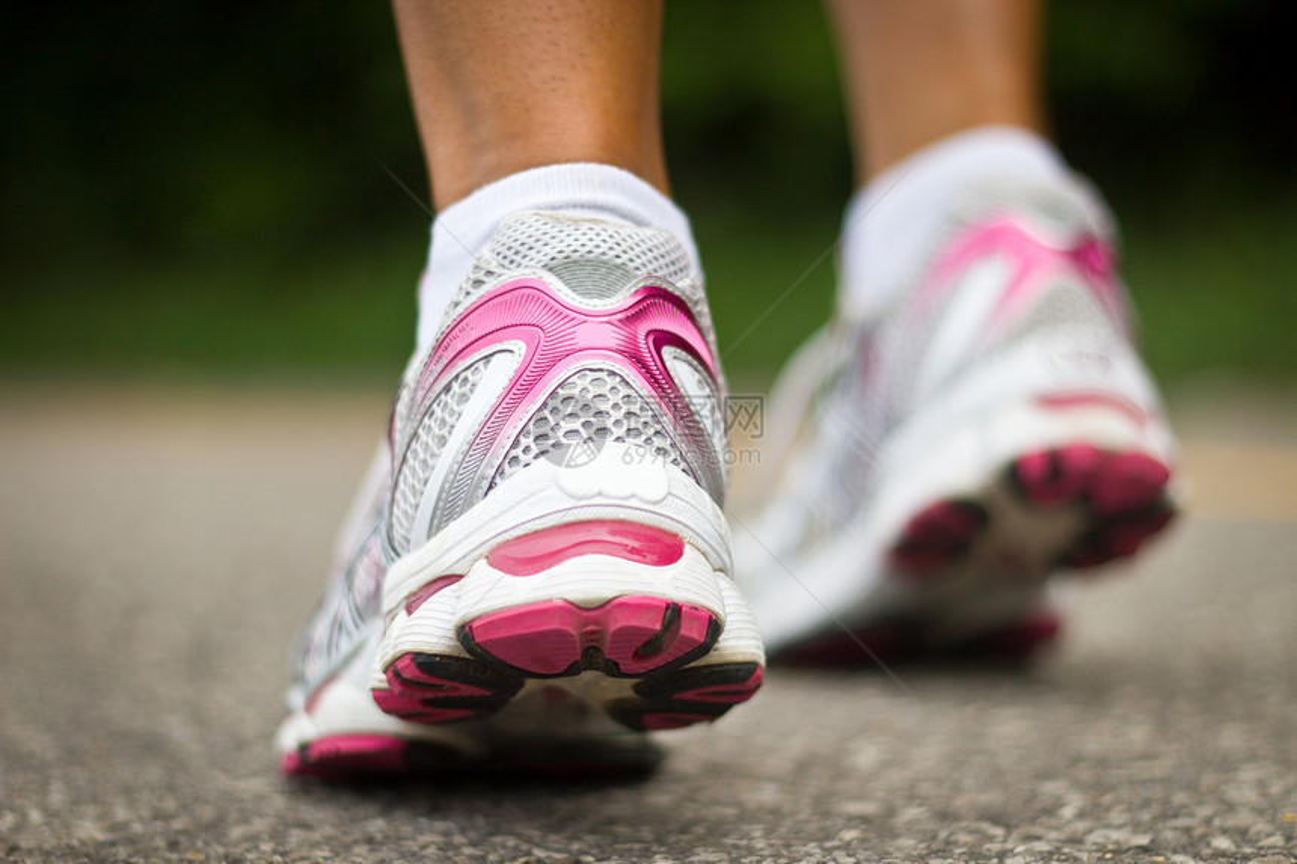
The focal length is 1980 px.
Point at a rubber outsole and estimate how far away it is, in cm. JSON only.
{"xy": [1005, 552], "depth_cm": 54.9}
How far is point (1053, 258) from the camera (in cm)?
55.9
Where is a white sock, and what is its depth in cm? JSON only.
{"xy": [534, 196], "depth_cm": 43.7}
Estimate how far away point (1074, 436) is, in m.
0.518
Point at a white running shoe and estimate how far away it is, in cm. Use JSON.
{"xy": [536, 525], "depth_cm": 39.2}
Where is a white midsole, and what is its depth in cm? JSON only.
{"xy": [952, 472], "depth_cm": 53.0}
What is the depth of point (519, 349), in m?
0.412
